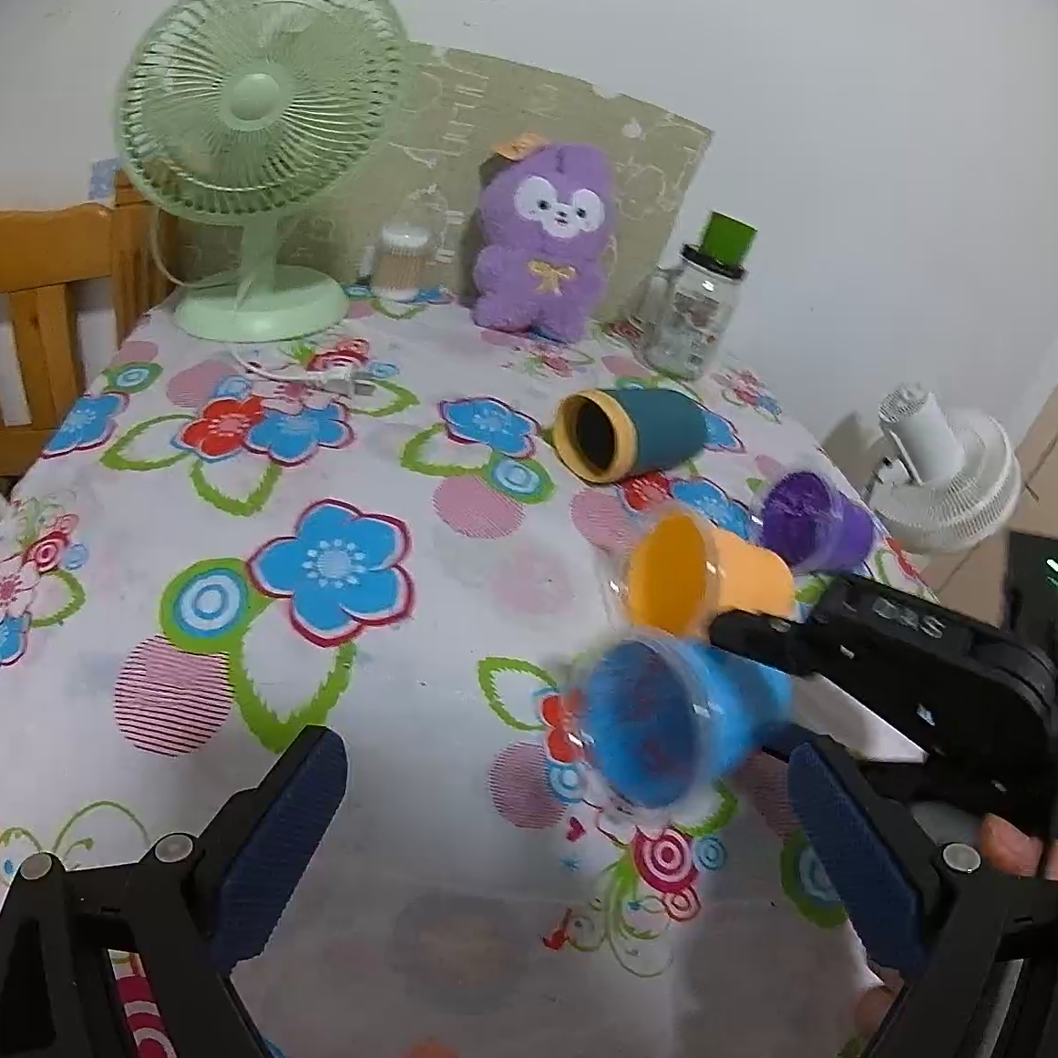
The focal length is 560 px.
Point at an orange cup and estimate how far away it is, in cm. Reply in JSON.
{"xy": [694, 580], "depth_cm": 26.6}
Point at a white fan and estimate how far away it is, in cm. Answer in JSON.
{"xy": [950, 476], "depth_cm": 72.4}
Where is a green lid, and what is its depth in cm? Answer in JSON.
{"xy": [728, 241], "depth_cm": 47.1}
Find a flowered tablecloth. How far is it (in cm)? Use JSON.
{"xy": [394, 667], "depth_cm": 23.6}
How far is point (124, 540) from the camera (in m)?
0.23
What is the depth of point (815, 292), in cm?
67.7
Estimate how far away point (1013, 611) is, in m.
0.14
